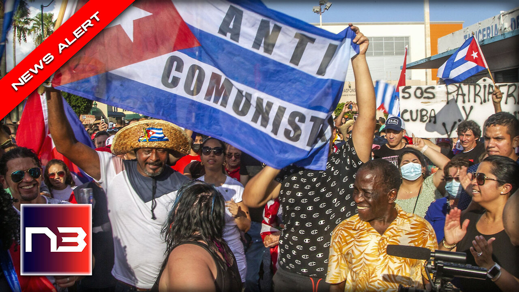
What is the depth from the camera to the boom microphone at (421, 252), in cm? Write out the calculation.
Edges: (386, 249), (466, 259)
Physical size across the line of sight ≈ 36.5 cm
Size in the image = √((466 − 386)² + (259 − 249)²) = 81 px
Focal length ≈ 410 px
Distance from the camera = focal length × physical size / size in the image = 410 × 36.5 / 81 = 184.8 cm
